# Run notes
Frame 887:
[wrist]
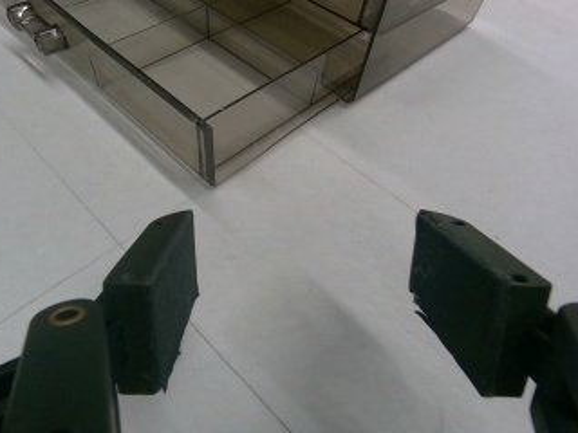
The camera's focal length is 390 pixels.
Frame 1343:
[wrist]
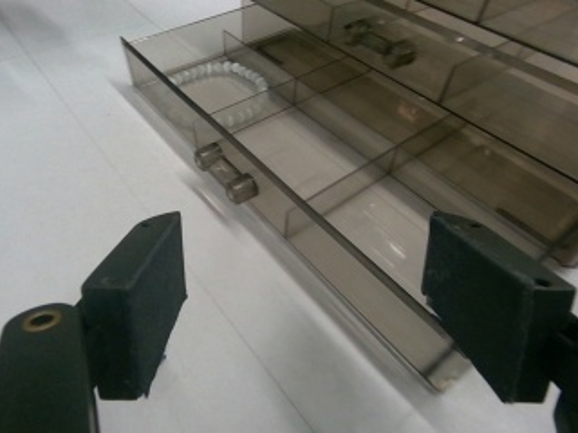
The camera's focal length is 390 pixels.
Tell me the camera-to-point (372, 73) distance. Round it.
~8 inches.

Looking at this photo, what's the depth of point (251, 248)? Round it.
~6 inches.

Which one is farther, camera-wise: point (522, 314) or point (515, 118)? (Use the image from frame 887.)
Point (515, 118).

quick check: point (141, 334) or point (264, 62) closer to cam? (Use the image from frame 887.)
Point (141, 334).

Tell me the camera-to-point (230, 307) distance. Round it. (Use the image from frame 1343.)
~6 inches.

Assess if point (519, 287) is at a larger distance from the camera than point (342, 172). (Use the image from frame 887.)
No.

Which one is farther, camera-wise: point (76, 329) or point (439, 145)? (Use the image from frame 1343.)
Point (439, 145).

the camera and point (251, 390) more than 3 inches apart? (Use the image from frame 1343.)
Yes.

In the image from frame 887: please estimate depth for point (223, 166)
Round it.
~6 inches.

